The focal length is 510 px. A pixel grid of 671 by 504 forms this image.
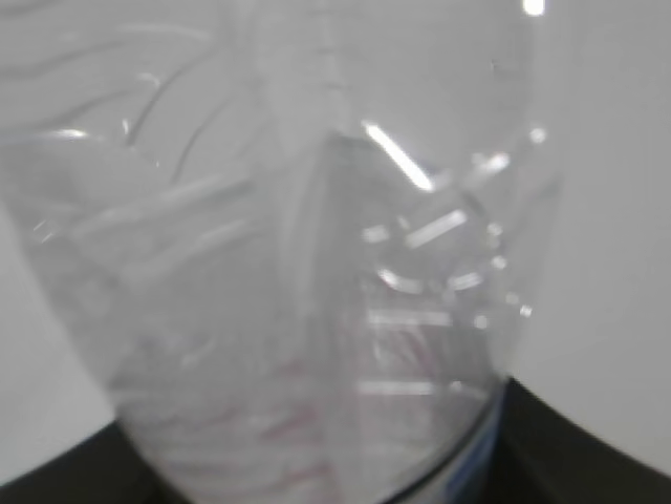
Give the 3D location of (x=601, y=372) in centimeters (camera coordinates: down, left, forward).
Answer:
(6.8, -12.8, 25.2)

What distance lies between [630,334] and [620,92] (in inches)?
5.45

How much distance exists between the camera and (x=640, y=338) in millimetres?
258

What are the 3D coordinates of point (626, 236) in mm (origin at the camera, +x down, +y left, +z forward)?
(2, -153, 275)

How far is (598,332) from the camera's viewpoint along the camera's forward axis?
262 mm

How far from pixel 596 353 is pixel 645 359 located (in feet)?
0.076

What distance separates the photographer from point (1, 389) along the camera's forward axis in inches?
10.78

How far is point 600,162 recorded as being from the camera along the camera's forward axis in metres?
0.287

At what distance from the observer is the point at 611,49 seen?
30.9cm

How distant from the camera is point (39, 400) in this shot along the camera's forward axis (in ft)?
0.959

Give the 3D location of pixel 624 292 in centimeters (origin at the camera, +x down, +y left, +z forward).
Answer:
(3.0, -14.7, 26.6)

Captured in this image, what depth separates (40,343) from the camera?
0.302 meters

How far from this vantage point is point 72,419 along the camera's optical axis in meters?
0.297

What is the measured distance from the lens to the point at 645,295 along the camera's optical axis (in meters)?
0.264
